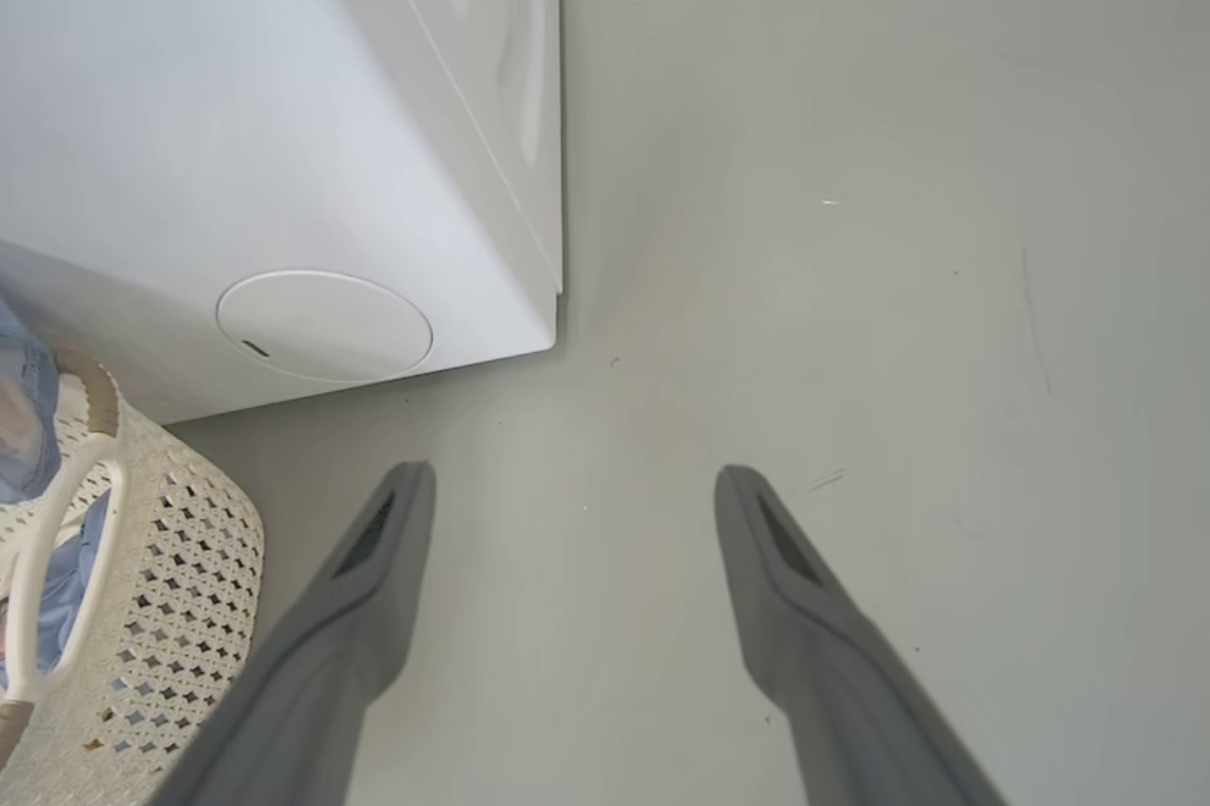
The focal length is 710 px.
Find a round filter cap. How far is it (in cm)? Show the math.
Location: (325, 326)
Edge pixels: (218, 300), (433, 354)
Span in pixels = sqrt((433 - 218)**2 + (354 - 300)**2) = 222 px
Real span ~ 10.9 cm
Depth = focal length * real span / span in pixels = 710 * 10.9 / 222 = 34.9 cm
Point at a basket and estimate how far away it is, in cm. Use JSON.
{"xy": [191, 600], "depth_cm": 33.4}
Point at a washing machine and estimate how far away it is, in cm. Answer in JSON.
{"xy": [205, 110], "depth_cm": 24.0}
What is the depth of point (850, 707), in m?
0.067
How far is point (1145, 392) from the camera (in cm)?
29.3
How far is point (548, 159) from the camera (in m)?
0.421
